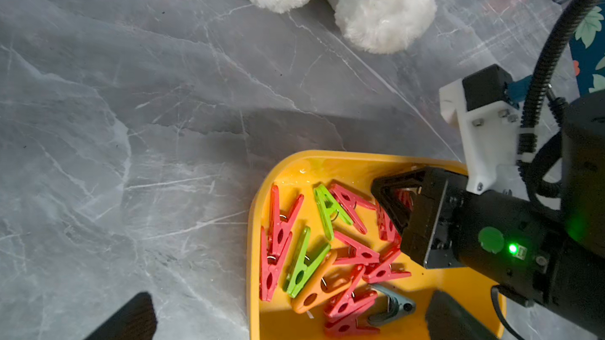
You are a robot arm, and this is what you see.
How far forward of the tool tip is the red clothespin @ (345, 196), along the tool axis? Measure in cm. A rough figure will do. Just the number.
17
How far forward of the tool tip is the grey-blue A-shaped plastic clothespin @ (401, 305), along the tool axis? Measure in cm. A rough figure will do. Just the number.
12
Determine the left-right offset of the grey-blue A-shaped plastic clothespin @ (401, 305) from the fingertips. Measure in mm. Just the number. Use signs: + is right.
102
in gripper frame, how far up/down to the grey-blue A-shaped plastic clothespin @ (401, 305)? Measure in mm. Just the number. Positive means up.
-167
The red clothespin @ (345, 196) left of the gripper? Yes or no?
No
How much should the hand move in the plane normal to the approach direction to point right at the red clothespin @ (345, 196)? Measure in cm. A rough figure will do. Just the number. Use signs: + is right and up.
(5, -8)
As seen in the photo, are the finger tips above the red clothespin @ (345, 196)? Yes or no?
No
